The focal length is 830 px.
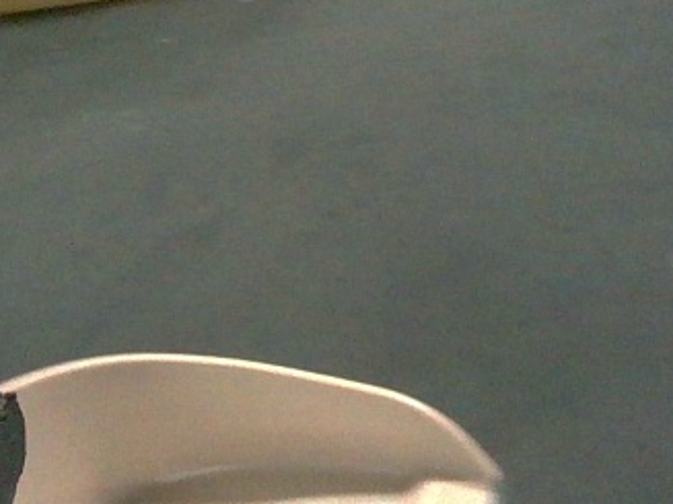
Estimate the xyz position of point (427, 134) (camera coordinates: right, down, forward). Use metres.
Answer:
(0.090, -0.117, 0.830)

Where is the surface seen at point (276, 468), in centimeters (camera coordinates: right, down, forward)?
(-2.0, 7.0, 26.9)

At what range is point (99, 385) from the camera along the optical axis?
0.834 feet

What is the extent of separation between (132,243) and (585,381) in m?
0.415

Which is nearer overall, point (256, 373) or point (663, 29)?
point (256, 373)

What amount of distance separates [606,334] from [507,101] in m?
0.372

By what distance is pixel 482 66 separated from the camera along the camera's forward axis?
0.948 m

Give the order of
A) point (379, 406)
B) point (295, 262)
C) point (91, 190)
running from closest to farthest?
point (379, 406) < point (295, 262) < point (91, 190)

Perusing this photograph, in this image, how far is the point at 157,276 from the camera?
695 millimetres

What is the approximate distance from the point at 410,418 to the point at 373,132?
0.630m

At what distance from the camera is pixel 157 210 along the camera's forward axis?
791 mm

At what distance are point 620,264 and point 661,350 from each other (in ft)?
0.316

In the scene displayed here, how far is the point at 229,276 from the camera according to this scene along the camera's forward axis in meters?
0.680

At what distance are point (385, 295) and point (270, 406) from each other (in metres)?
0.373

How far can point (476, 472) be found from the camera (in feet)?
0.833

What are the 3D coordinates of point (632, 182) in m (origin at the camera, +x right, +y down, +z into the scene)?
(0.247, -0.059, 0.703)

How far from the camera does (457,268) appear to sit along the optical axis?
0.640 metres

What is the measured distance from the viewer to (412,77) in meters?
0.954

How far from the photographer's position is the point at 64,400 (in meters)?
0.252

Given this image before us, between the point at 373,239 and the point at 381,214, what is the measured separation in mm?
38

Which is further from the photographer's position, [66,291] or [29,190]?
[29,190]

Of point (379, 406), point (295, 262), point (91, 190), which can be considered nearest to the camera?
point (379, 406)

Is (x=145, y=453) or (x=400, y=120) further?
(x=400, y=120)
